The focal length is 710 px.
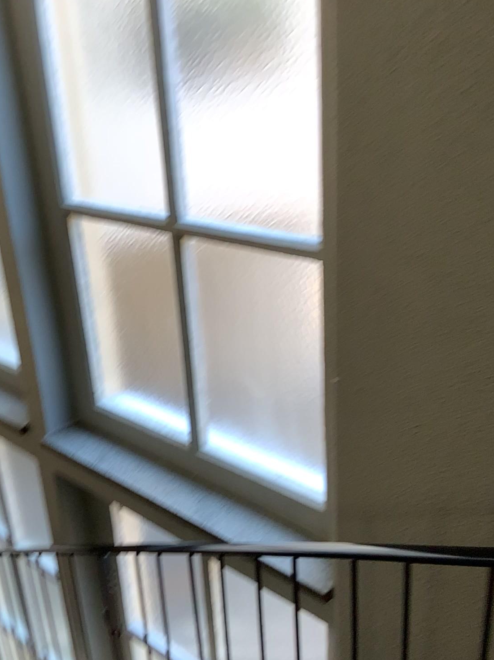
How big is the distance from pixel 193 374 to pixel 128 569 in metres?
0.76

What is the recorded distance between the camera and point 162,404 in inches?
120

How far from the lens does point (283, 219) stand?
207cm

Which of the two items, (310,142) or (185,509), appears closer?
(310,142)

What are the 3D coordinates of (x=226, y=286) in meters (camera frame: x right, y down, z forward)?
(-0.07, -0.14, 2.36)

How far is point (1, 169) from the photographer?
9.08ft

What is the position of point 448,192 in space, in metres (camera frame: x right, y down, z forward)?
(0.41, -0.28, 1.44)

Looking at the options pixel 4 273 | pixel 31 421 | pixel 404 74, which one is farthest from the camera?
pixel 31 421

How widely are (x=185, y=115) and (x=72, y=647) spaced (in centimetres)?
241

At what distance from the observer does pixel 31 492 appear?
4091 mm

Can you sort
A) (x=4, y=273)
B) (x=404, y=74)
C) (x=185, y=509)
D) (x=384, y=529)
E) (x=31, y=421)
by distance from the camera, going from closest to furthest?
(x=404, y=74), (x=384, y=529), (x=185, y=509), (x=4, y=273), (x=31, y=421)

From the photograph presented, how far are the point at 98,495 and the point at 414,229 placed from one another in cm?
206

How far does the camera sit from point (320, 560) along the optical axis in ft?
6.70

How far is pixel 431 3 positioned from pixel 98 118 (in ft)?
5.40

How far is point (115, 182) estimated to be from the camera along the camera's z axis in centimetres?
270

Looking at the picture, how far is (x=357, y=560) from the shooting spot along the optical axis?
75.3 inches

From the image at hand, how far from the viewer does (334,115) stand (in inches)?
63.9

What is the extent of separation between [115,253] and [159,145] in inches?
23.2

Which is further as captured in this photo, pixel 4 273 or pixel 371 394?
pixel 4 273

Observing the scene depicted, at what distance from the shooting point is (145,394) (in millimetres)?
3167

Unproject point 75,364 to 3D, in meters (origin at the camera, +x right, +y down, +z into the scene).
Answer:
(-0.73, 0.15, 3.05)

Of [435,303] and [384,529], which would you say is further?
[384,529]

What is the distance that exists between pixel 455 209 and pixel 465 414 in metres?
0.46
